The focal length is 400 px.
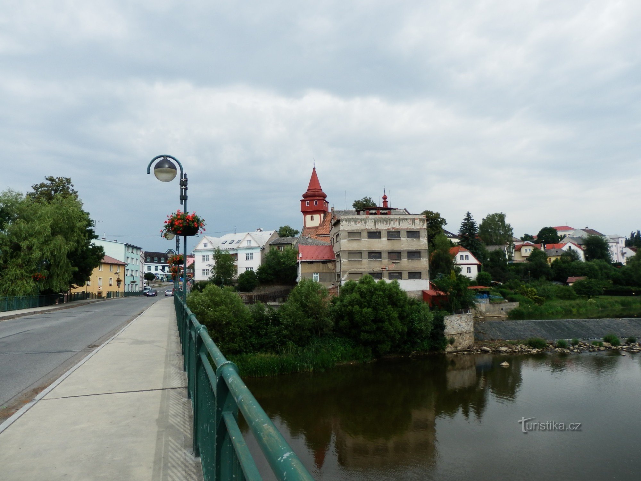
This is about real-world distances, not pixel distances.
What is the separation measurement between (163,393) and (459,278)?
36.9m

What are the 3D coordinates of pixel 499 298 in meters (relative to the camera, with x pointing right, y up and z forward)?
(22.28, -7.24, 50.41)

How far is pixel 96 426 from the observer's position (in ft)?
14.9

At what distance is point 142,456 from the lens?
375 centimetres

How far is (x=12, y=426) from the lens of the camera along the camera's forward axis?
4.48m

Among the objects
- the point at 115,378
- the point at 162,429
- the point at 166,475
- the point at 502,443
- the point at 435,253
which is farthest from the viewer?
the point at 435,253

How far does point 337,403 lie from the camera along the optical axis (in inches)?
858

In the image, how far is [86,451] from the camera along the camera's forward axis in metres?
3.87

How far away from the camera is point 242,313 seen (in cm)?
2750

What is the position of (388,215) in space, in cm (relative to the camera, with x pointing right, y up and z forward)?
(770, 281, 4575)

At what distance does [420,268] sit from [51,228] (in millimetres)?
35335

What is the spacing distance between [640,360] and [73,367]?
40.0 metres

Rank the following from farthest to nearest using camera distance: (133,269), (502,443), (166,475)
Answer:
1. (133,269)
2. (502,443)
3. (166,475)

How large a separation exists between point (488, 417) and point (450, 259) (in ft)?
117

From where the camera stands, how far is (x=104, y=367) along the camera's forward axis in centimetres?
767

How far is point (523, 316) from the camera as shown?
47.5m

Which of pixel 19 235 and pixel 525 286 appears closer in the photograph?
pixel 19 235

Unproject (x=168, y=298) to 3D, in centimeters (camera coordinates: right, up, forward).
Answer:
(-1612, -613, 4291)

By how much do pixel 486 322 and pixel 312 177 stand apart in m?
44.2

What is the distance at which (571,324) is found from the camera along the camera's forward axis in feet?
143

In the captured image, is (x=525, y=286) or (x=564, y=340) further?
(x=525, y=286)

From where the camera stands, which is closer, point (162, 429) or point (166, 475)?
point (166, 475)

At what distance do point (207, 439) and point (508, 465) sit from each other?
16582mm
